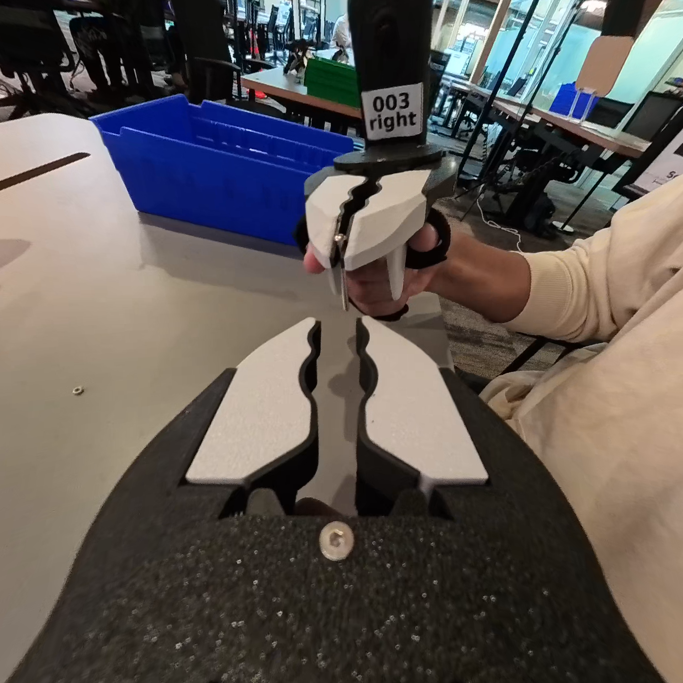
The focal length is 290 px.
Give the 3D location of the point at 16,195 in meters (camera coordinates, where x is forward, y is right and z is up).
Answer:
(0.362, -0.410, 0.184)

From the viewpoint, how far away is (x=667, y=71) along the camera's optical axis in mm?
3321

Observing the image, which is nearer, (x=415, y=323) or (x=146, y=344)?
(x=146, y=344)

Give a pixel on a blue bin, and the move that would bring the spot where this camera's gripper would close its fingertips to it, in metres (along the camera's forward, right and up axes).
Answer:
(207, 185), offset (0.205, -0.162, 0.181)

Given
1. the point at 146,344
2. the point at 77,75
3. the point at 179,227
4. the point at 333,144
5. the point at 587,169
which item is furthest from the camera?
the point at 587,169

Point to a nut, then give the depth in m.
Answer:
[78,390], 0.215 m

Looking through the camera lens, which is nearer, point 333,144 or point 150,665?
point 150,665

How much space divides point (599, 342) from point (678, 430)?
7.05 inches

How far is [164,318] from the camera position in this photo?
0.909 feet

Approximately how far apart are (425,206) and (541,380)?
36.9 cm

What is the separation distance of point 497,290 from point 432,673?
1.155 feet

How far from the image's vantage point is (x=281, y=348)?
0.341 feet

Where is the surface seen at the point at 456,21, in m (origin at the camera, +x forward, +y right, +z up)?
(4.963, 1.999, 5.548)

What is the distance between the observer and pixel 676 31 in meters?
3.236

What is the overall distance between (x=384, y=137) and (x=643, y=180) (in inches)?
29.49

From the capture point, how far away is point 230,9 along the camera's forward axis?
9.656 feet

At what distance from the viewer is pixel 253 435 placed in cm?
7.2

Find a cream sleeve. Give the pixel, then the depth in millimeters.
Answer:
(591, 281), 334 millimeters

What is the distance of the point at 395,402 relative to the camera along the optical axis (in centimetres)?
8.1

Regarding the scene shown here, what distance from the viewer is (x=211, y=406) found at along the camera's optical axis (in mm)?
80
